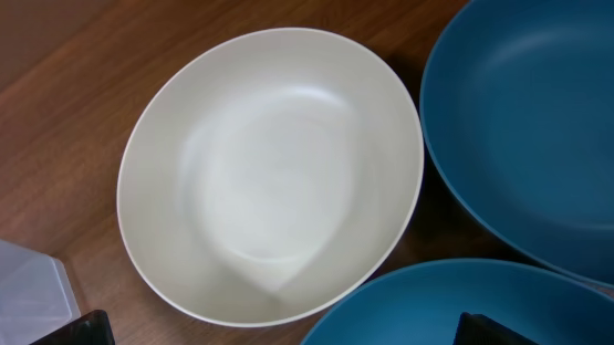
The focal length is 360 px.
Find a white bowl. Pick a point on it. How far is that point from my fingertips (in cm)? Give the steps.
Where the fingertips would meet: pixel (292, 329), depth ≈ 9.5 cm
White bowl: pixel (272, 161), depth ≈ 27.7 cm
Forward = object depth - fingertip depth = 27.7 - 9.5 = 18.2 cm
Right of the fingertips ≈ -1.6 cm
Down from the fingertips ≈ -6.2 cm
Total distance = √(forward² + right² + down²) = √(18.2² + (-1.6)² + (-6.2)²) = 19.3 cm
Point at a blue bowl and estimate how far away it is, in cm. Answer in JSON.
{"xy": [536, 93], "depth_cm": 24.4}
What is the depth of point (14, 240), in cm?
32.2
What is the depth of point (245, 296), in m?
0.236
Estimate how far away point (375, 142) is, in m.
0.247
